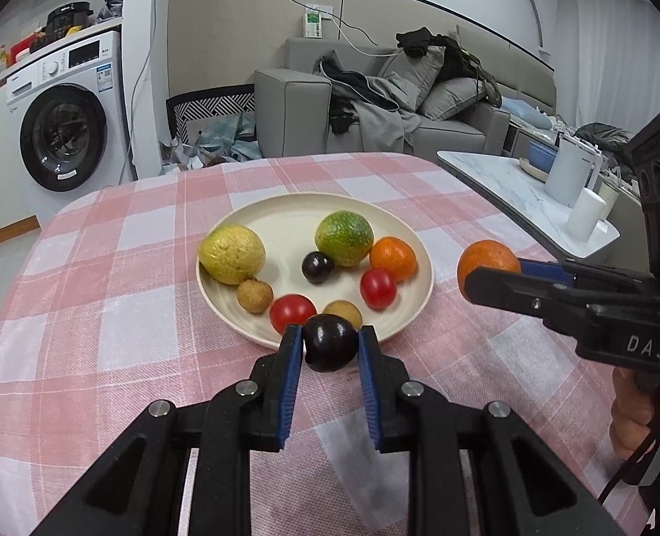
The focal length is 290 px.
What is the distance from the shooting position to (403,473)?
5.19 inches

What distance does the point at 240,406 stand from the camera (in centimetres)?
7.2

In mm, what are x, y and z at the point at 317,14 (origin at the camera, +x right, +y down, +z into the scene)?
(-72, -1465, 1190)

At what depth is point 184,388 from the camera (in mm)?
160

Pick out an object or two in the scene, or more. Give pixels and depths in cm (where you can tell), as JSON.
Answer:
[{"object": "dark plum", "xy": [329, 349], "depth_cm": 11.1}, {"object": "round table", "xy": [103, 340], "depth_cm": 17.1}, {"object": "cream plate", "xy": [415, 246]}, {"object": "yellow fruit", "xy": [231, 261], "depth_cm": 20.0}, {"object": "white side table", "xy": [502, 185], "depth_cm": 72.3}, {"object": "washing machine", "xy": [63, 138]}]

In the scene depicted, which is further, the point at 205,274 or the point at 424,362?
the point at 205,274

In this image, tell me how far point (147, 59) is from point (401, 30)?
5.166ft

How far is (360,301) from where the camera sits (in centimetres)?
22.9

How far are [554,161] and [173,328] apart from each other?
1.100 metres

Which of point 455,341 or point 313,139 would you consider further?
point 313,139

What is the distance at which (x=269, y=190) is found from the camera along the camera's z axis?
1.190ft

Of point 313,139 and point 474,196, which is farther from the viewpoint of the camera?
point 313,139

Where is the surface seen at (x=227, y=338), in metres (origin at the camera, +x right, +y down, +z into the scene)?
(-0.074, 0.051, 0.195)

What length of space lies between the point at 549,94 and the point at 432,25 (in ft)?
6.076

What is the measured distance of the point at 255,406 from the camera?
7.6cm

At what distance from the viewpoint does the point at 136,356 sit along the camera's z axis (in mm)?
169

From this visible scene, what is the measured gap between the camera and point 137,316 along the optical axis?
19.5 centimetres

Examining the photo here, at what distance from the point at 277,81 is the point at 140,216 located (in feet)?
2.964
